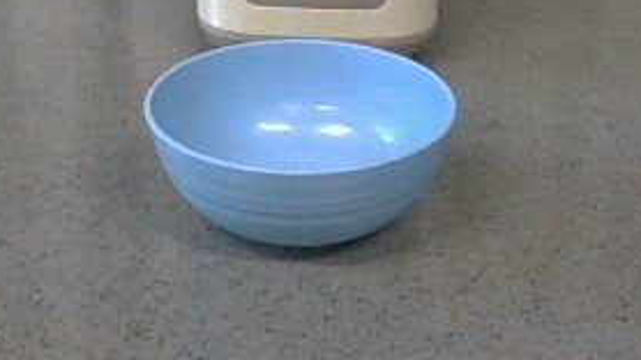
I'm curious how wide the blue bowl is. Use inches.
4.8 inches

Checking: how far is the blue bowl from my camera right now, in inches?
18.7 inches

